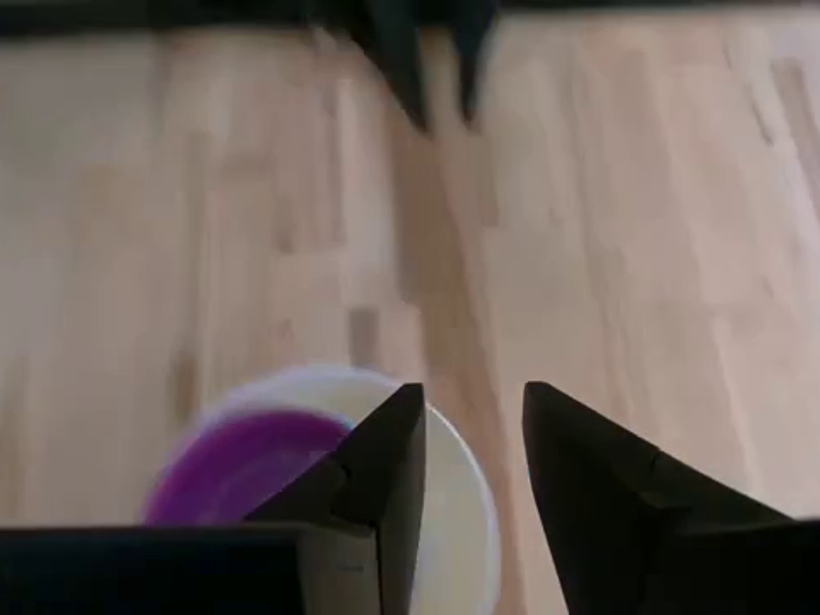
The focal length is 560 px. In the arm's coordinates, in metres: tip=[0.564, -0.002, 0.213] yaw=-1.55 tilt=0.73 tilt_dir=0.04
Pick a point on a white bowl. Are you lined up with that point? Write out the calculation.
White bowl: pixel (460, 511)
Where the gripper would land if lowered vertically: (452, 471)
Offset right in the image ≈ 0.004 m
Offset up in the image ≈ -0.017 m
Image right, in the arm's axes = (cos(yaw), sin(yaw)) = (cos(-1.55), sin(-1.55)) = (0.021, -1.000)
Image up, in the arm's axes = (-sin(yaw), cos(yaw)) = (1.000, 0.021)
Move = offset right × image right + offset up × image up = 0.004 × (0.021, -1.000) + (-0.017) × (1.000, 0.021) = (-0.017, -0.004) m
New position = tip + move = (0.564, -0.002) + (-0.017, -0.004) = (0.547, -0.006) m
Distance to move = √((-0.017)² + (-0.004)²) = 0.017 m
Lined up (within 0.02 m)? 0.017 < 0.02, so yes
